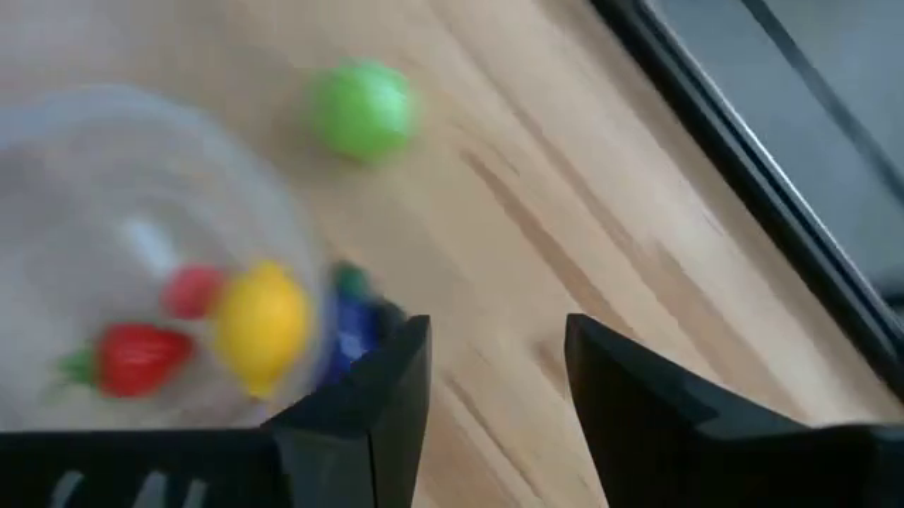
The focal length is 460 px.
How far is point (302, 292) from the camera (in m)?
0.211
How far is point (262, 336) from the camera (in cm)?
19.6
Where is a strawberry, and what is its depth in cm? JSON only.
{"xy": [143, 352], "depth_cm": 20.0}
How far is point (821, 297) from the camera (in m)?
0.314
